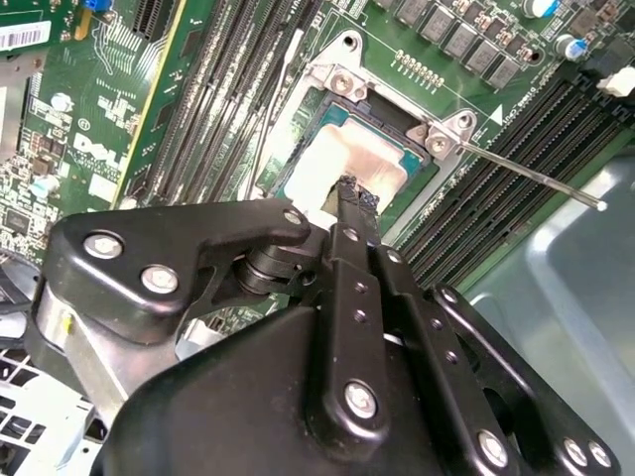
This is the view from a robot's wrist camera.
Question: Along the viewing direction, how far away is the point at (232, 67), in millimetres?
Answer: 153

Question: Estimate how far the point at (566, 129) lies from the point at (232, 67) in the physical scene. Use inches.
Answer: 5.4

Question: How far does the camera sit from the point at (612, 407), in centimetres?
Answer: 12.3

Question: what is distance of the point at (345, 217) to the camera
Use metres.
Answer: 0.136

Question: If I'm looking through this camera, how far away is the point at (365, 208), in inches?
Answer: 5.9

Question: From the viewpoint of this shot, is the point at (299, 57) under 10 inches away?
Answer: Yes

